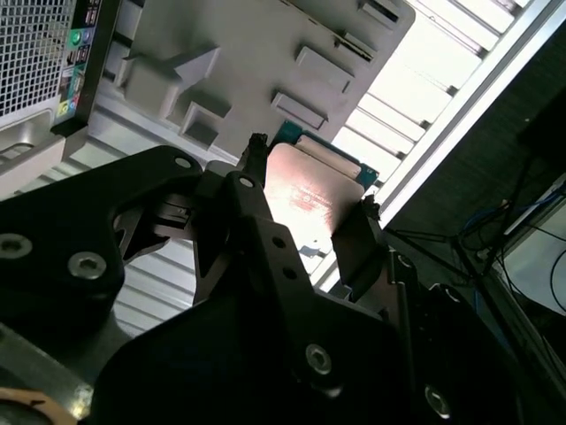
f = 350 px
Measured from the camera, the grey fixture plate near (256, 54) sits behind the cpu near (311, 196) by 187 mm.
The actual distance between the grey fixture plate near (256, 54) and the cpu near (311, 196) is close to 238 mm.
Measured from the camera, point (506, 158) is 1235 mm away.
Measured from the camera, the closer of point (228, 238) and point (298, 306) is point (298, 306).
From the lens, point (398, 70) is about 336 mm away.
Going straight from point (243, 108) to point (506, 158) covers 1215 mm.
